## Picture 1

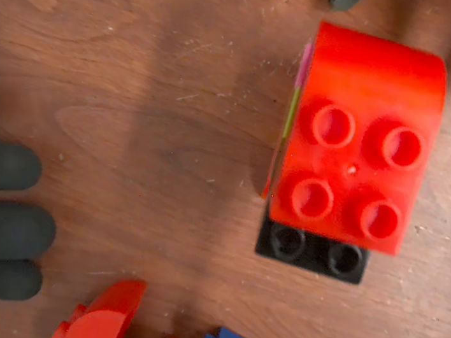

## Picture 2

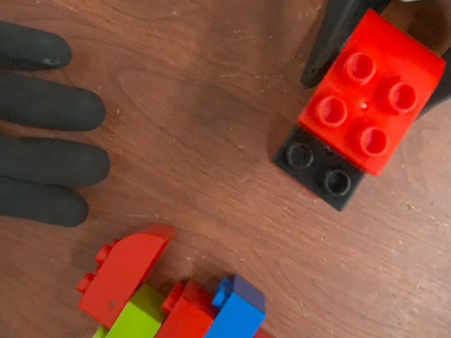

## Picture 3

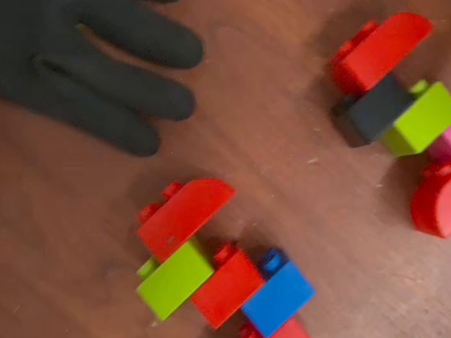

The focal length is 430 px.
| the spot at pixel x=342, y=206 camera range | 0.241 metres |
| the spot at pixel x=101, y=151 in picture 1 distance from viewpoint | 0.208 metres |
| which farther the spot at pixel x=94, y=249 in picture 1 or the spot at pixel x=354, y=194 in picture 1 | the spot at pixel x=94, y=249 in picture 1 |
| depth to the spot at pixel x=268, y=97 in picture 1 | 0.194 metres |
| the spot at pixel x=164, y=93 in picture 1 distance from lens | 0.200 metres |
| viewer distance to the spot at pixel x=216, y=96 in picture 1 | 0.197 metres |
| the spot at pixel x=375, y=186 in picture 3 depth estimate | 0.241 metres |
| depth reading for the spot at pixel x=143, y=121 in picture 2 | 0.243 metres |
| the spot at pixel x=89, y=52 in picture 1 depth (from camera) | 0.202 metres |
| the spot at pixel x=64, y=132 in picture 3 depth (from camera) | 0.243 metres |
